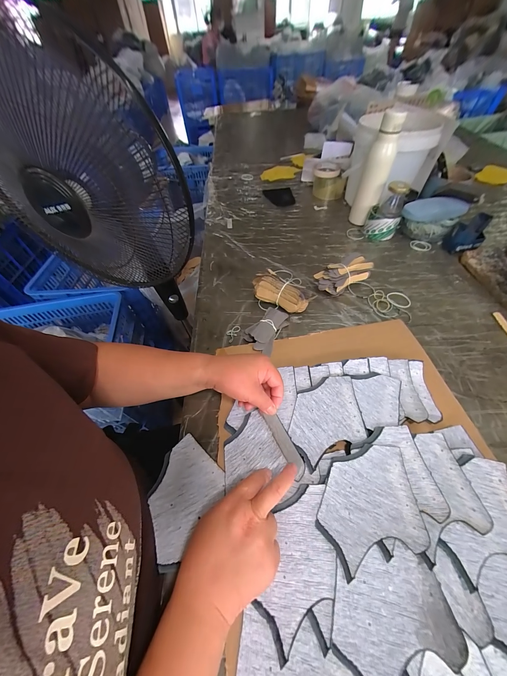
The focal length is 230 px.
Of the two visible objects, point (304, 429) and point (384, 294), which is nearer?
point (304, 429)

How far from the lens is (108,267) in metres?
0.481

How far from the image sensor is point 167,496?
29.8 cm

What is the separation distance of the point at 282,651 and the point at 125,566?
0.163m

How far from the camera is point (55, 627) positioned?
150 mm

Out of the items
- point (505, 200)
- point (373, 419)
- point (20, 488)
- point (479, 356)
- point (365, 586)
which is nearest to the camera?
point (20, 488)

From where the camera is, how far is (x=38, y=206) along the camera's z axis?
1.238 ft

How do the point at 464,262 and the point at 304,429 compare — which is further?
the point at 464,262

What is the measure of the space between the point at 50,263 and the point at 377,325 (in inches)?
44.34

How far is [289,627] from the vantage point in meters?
0.221

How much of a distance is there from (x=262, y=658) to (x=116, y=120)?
65.0 centimetres

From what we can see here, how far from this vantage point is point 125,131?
33.7cm

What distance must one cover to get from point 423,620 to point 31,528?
1.102 ft

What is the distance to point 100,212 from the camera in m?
0.364

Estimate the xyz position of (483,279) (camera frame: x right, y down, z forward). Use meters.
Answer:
(0.518, -0.132, 0.524)

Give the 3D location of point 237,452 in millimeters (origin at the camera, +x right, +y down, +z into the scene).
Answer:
(-23, 158, 322)

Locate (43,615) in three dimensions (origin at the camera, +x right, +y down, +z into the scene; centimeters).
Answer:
(-13.4, 17.8, 14.9)

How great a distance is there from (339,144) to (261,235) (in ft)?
1.710

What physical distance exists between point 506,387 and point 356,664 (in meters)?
0.420

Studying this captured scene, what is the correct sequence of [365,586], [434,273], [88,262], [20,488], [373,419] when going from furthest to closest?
[434,273], [88,262], [373,419], [365,586], [20,488]

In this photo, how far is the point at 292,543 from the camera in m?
0.258

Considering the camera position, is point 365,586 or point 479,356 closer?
point 365,586

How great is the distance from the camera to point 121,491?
0.726 feet
